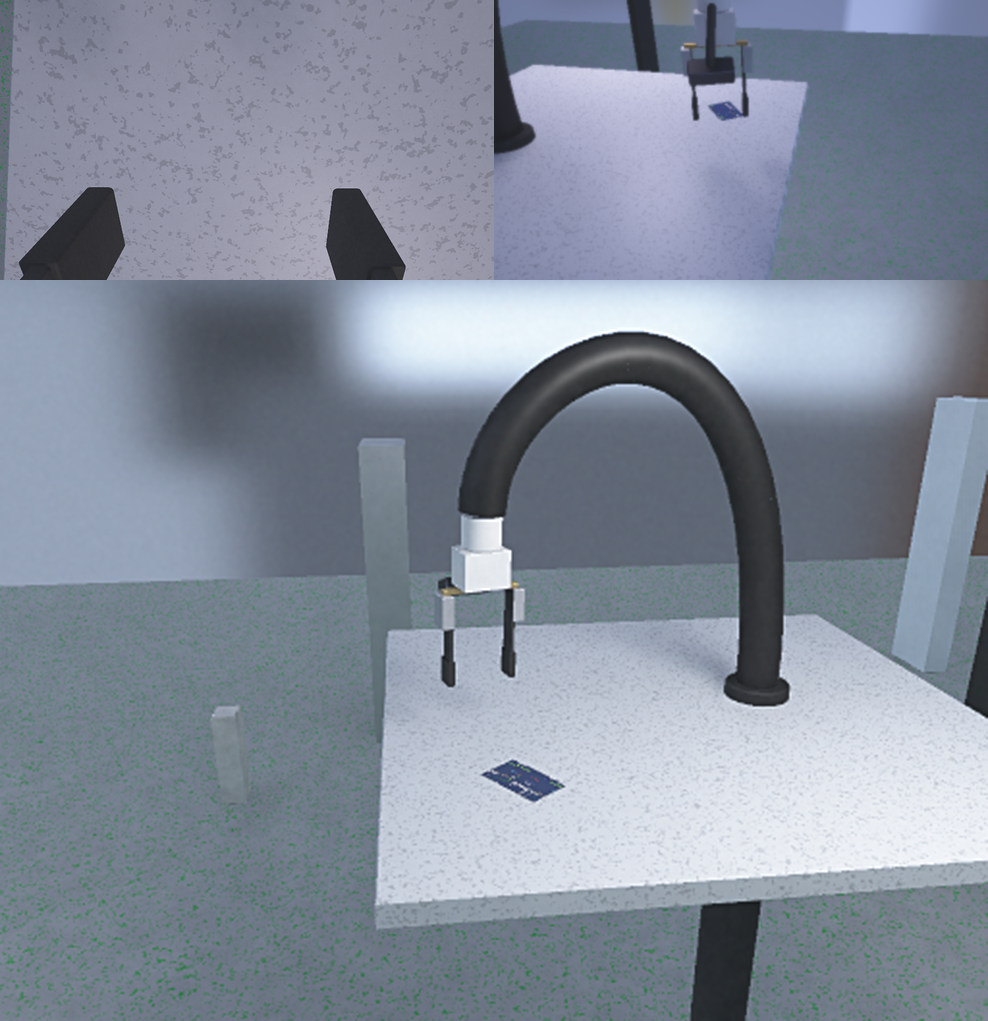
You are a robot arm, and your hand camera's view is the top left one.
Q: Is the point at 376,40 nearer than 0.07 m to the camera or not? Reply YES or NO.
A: NO
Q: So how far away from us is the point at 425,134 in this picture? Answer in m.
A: About 0.164 m
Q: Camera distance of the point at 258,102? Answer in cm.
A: About 16.1 cm
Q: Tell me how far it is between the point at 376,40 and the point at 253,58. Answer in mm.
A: About 60 mm
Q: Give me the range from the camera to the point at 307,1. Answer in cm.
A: About 14.2 cm
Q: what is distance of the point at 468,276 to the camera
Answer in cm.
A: About 19.8 cm
